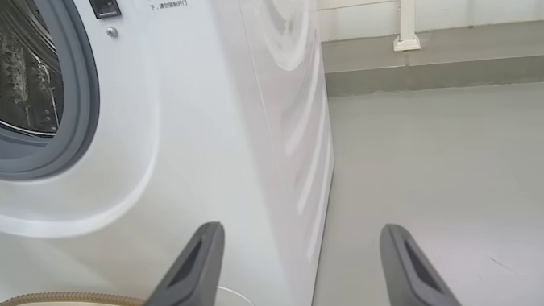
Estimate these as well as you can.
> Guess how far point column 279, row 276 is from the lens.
44.3 centimeters
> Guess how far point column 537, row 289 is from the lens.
51.5 centimeters
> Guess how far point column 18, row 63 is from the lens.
53.3 centimeters
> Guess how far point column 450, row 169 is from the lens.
76.0 centimeters
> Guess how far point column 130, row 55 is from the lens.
33.6 centimeters
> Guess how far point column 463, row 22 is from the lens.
117.5 centimeters
